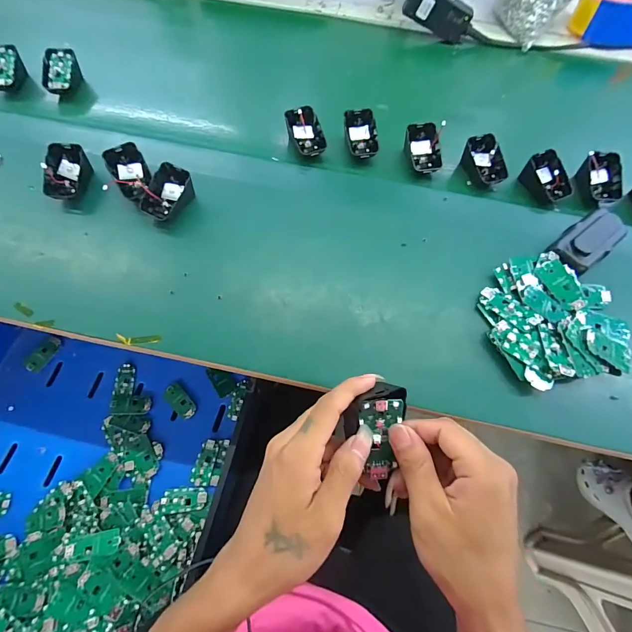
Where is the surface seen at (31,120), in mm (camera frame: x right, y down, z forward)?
(-426, -293, 524)

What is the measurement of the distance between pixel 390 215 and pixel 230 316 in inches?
9.70

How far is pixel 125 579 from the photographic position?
1.490 feet

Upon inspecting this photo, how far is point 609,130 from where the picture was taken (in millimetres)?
812

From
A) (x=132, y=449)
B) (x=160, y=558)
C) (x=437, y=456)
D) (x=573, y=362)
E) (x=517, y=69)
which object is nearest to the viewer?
(x=437, y=456)

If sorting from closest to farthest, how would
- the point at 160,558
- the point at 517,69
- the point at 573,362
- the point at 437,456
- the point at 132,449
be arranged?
the point at 437,456
the point at 573,362
the point at 160,558
the point at 132,449
the point at 517,69

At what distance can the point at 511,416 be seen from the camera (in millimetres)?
382

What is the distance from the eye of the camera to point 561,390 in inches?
15.16

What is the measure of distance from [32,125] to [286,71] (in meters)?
0.559

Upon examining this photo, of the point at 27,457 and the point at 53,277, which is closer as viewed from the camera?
the point at 53,277

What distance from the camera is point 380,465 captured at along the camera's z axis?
0.877 ft

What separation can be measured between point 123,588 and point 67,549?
0.326 feet

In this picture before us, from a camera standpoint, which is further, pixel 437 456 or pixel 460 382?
pixel 460 382

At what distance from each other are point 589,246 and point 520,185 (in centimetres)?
13.4

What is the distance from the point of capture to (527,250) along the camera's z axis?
43.4cm

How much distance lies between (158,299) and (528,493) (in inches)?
44.84

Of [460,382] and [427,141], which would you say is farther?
[427,141]

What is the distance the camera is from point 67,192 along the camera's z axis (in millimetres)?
448

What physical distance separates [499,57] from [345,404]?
31.13 inches

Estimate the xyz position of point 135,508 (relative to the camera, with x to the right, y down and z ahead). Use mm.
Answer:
(-260, 276, 514)

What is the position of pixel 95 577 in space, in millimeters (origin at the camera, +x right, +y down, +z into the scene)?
(-278, 330, 451)

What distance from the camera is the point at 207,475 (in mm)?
536

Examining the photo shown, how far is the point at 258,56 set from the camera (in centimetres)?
81.5
